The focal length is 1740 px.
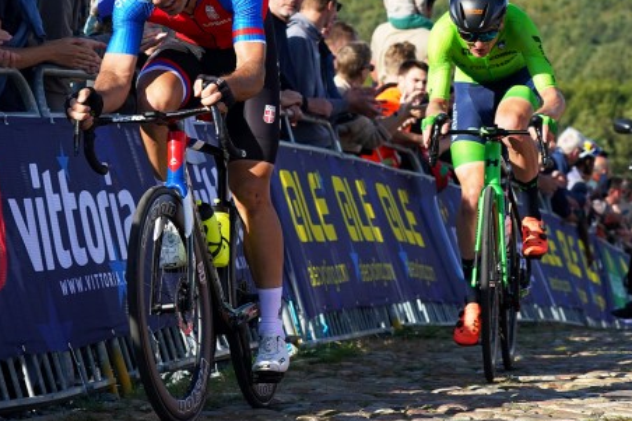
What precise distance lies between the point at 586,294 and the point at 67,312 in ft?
43.5

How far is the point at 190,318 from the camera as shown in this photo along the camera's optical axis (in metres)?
7.54

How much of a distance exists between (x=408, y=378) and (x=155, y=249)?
3.15 metres

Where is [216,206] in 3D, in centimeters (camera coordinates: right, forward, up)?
(-46, 804, 2)

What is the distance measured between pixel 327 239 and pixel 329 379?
2755 millimetres

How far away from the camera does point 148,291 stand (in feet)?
23.4

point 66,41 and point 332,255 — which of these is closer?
point 66,41

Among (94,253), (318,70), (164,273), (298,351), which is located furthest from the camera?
(318,70)

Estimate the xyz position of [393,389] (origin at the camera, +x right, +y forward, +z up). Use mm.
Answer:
(416, 9396, -961)

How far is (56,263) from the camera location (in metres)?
8.60

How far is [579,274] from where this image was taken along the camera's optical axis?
20910mm

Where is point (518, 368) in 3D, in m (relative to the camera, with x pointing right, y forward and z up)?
(1.23, 10.66, -0.96)

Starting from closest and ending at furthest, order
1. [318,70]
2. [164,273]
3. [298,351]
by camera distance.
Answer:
[164,273] → [298,351] → [318,70]

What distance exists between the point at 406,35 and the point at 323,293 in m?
5.84

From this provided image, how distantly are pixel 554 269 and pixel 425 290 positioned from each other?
187 inches

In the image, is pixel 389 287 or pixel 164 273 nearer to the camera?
pixel 164 273

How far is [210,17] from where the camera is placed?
7.97 metres

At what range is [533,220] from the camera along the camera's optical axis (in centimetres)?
1059

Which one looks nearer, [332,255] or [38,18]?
[38,18]

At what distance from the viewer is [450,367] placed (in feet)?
35.2

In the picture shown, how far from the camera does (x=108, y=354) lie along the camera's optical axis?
9.00 metres

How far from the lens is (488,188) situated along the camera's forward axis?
32.4 ft

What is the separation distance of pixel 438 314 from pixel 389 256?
3.79 feet
